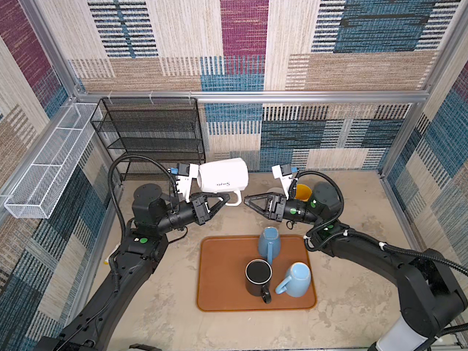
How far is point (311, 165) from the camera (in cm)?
126.3
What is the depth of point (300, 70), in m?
0.916
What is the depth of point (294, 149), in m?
1.190
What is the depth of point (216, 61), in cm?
88.5
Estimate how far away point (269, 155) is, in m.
1.210
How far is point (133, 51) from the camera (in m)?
0.857
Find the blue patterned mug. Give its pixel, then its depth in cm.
(270, 245), 91.1 cm
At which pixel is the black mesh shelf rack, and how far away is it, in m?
(121, 124), 1.067 m
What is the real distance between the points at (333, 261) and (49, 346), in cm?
82.0
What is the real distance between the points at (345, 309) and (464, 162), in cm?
56.4
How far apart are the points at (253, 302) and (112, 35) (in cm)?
90.5
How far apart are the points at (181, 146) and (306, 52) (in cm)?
58.5
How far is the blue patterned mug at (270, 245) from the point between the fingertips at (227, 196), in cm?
29.2
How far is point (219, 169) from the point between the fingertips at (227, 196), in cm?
7.1
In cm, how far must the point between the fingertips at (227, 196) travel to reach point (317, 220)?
22.7
